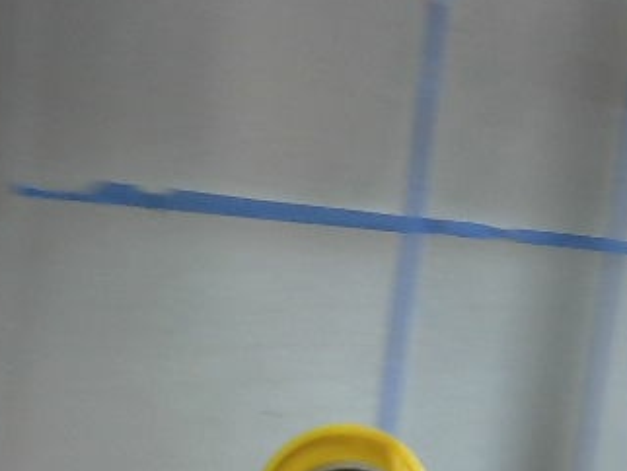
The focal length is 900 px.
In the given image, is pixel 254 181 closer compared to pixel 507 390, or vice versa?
pixel 254 181

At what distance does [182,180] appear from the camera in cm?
43.9

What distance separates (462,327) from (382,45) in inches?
7.50

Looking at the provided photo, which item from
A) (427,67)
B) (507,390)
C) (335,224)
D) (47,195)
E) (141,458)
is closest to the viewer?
(47,195)

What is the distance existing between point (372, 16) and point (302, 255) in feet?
0.461

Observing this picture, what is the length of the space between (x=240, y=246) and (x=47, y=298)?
10.9 centimetres

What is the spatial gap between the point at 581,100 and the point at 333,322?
0.911 feet

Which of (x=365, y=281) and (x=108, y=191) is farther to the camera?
(x=365, y=281)

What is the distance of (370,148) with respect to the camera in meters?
0.526

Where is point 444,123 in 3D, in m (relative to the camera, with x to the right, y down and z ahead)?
(0.081, -0.068, 0.567)

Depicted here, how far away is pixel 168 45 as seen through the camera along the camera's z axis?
429mm

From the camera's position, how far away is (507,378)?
0.632 metres

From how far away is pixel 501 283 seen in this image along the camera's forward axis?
2.035ft

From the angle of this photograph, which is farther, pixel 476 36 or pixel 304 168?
pixel 476 36

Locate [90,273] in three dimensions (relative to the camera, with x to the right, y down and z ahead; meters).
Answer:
(-0.101, 0.017, 0.407)

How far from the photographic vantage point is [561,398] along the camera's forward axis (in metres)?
0.682

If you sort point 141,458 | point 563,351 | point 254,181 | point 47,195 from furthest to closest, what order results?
1. point 563,351
2. point 254,181
3. point 141,458
4. point 47,195

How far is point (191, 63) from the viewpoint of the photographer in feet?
1.441

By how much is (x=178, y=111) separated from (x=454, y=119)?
0.677 ft

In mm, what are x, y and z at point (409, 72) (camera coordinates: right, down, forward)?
(56, -95, 543)

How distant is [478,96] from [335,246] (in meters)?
0.152

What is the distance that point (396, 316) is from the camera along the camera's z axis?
55.0 cm

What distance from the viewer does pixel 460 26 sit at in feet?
1.870
